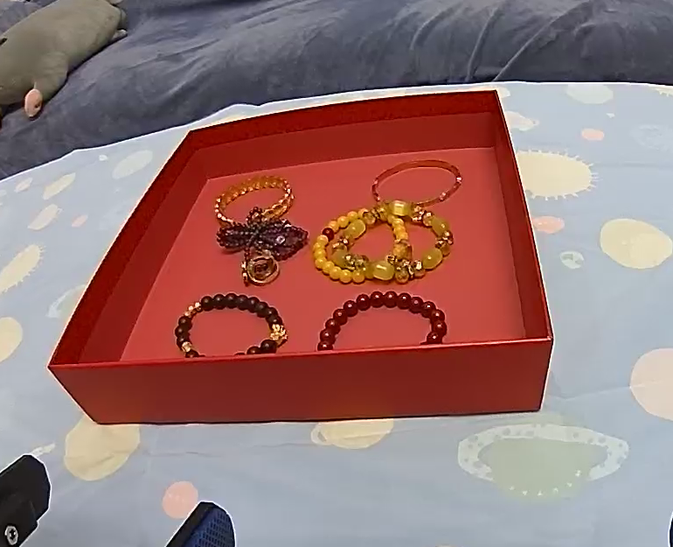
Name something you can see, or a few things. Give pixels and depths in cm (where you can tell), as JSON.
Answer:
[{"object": "shallow red box", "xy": [310, 387], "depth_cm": 22.8}, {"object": "thin bangle", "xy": [417, 181]}]

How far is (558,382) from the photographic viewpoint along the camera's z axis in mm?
233

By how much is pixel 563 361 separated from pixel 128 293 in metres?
0.26

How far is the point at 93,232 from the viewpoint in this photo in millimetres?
437

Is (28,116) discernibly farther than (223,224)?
Yes

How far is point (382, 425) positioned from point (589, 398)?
9.7cm

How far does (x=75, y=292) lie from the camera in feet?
1.24

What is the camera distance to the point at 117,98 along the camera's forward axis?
96.6cm

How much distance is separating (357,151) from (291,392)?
0.23m

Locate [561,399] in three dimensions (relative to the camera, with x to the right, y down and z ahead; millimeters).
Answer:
(101, 56, 226)

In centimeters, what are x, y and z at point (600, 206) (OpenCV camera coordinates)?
(16.9, -4.9, 32.3)

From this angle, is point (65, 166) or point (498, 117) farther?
point (65, 166)

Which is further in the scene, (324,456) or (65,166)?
(65,166)

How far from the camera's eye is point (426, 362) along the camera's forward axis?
209mm

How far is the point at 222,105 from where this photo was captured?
0.94 m

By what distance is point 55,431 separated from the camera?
11.12 inches

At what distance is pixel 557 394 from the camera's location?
0.23 metres

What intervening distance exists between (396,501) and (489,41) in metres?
0.82
